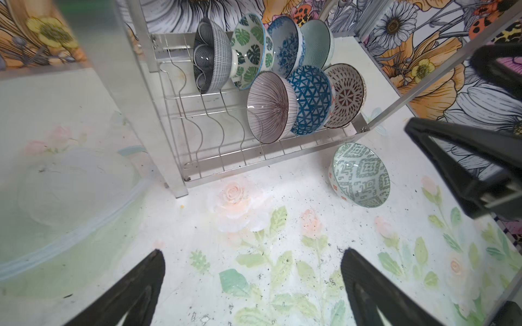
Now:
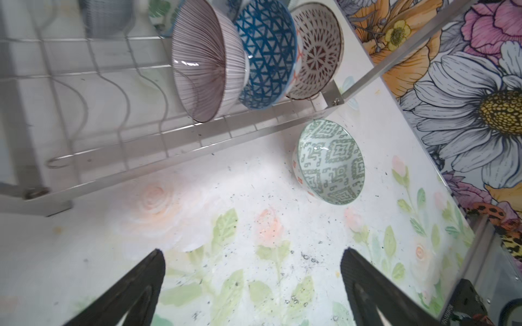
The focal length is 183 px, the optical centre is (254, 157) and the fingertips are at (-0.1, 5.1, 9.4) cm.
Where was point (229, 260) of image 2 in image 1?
[281, 242]
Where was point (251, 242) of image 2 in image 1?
[297, 232]
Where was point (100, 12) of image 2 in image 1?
[215, 82]
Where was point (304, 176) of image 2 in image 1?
[339, 185]
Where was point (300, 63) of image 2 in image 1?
[334, 103]
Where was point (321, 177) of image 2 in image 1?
[353, 188]
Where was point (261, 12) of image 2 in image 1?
[305, 72]
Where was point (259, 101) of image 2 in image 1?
[303, 129]
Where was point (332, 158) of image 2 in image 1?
[362, 174]
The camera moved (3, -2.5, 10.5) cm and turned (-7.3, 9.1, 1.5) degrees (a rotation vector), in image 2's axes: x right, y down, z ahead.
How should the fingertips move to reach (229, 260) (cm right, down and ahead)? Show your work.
Match in image 1: (281, 242)
Lens distortion: small
Without the rotation = (281, 242) rotated by (7.3, -9.1, -1.5) degrees = (253, 214)
Parallax in y = 214 − 260 = -46 px
Pixels from centre = 214 − 157 = 57 px
Depth = (focal length × move down − pixels from centre × move ahead) ÷ parallax = (183 × (-2.5) − 57 × 10.5) ÷ (-46) = (-457.5 − 598.5) ÷ (-46) = -1056 ÷ (-46) = 23.0 cm
Right of the camera ≈ -3.2 cm
Down from the camera ≈ 12.2 cm
Offset = (right, down, depth) − fingertips = (-3.2, 12.2, 23.0) − (-0.1, 5.1, 9.4) = (-3.1, 7.1, 13.6) cm
Between the fingers? no
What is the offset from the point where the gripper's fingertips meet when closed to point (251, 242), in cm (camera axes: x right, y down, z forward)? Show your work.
Match in image 1: (297, 232)
Lens distortion: small
Without the rotation = (297, 232) rotated by (7.3, -9.1, -1.5) degrees = (268, 204)
Parallax in y = 204 − 242 = -38 px
Pixels from centre = 204 − 157 = 47 px
Depth = (focal length × move down − pixels from centre × move ahead) ÷ parallax = (183 × (-2.5) − 47 × 10.5) ÷ (-38) = (-457.5 − 493.5) ÷ (-38) = -951 ÷ (-38) = 25.0 cm
Right of the camera ≈ -0.5 cm
Down from the camera ≈ 10.9 cm
Offset = (right, down, depth) − fingertips = (-0.5, 10.9, 25.0) − (-0.1, 5.1, 9.4) = (-0.4, 5.8, 15.6) cm
Between the fingers? no
